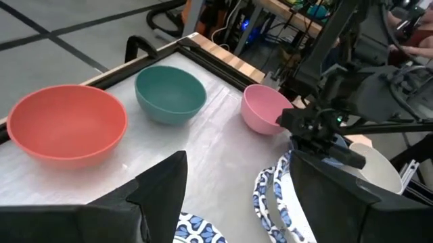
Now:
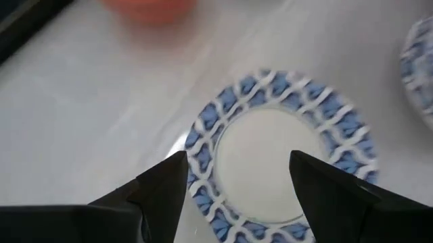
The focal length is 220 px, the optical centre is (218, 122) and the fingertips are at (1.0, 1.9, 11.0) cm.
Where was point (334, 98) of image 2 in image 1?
[209, 228]
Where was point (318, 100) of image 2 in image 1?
[200, 230]
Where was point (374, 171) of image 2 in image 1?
out of view
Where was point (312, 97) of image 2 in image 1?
[195, 228]
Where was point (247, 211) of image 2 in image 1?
out of view
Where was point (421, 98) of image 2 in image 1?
[265, 223]
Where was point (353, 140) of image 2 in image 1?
out of view
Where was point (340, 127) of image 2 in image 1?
out of view
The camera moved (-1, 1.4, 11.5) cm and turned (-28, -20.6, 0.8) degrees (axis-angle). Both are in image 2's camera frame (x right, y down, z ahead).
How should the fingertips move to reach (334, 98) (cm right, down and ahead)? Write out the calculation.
In image 1: (209, 228)
Lens distortion: small
Without the rotation = (209, 228) rotated by (28, 20.6, -0.8) degrees = (290, 114)
Parallax in x = 290 - 334 = -44 px
Pixels from centre = 290 - 218 = 72 px
Depth = (focal length * move right - pixels from centre * move ahead) / parallax = (220 * (-1) - 72 * 11.5) / (-44) = (-220 - 828) / (-44) = -1048 / (-44) = 23.8 cm
Right of the camera = (x - centre x) * depth / focal length = (334 - 218) * 23.8 / 220 = 12.5 cm
Down from the camera = (y - centre y) * depth / focal length = (98 - 122) * 23.8 / 220 = -2.6 cm
From the fingertips = (right, down, depth) - fingertips = (12.5, -2.6, 23.8) - (1.0, 1.9, 11.0) = (11.5, -4.5, 12.8) cm
Would closing now pinch that exact spot? no
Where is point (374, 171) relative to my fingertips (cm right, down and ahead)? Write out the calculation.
In image 1: out of view, so can't triangulate
Estimated depth ≈ 22.0 cm
Right of the camera ≈ 15.8 cm
Down from the camera ≈ 4.9 cm
From the fingertips = (right, down, depth) - fingertips = (15.8, 4.9, 22.0) - (1.0, 1.9, 11.0) = (14.8, 3.0, 11.0) cm
Would closing now pinch that exact spot? no
